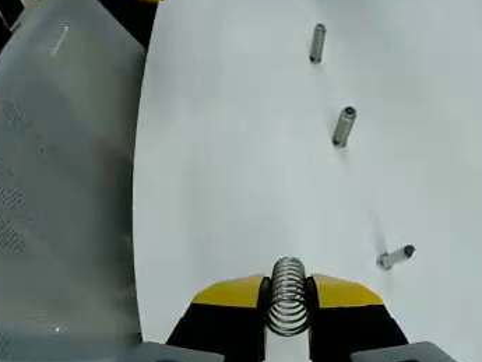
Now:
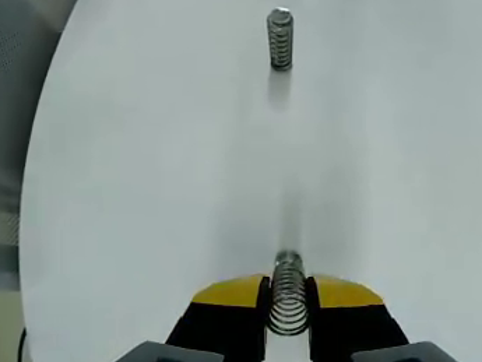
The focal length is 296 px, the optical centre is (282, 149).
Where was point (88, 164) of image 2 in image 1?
[210, 239]
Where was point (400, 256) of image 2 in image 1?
[444, 238]
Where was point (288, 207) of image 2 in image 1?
[372, 228]
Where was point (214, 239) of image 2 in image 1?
[333, 263]
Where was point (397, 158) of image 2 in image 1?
[422, 181]
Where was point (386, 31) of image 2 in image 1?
[390, 104]
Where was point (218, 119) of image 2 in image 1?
[309, 185]
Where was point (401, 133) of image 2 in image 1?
[420, 166]
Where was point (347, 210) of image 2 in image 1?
[406, 220]
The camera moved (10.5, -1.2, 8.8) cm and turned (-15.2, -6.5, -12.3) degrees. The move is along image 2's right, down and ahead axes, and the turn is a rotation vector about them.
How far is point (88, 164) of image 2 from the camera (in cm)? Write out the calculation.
Match in image 1: (210, 239)
Lens distortion: too large to triangulate
Depth by eye ≈ 19.5 cm
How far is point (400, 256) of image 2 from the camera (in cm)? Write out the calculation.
Match in image 1: (444, 238)
Lens distortion: too large to triangulate
Depth by eye ≈ 18.0 cm
